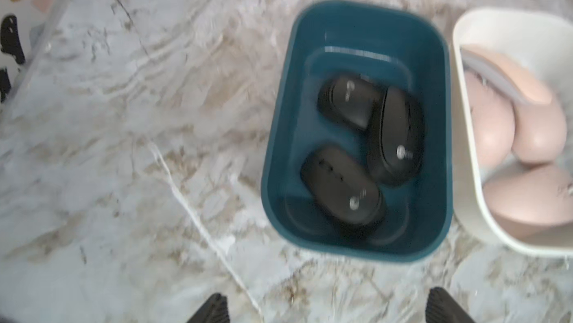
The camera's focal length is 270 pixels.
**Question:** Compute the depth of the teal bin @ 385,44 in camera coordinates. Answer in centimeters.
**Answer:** 32.6 cm

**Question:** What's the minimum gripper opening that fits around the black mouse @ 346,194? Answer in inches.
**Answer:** 2.2 in

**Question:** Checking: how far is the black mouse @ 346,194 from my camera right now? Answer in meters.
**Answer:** 0.261 m

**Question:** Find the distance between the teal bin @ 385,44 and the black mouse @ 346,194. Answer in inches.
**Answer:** 7.0 in

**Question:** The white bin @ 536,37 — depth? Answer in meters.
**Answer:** 0.323 m

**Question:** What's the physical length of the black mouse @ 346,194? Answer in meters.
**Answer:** 0.093 m

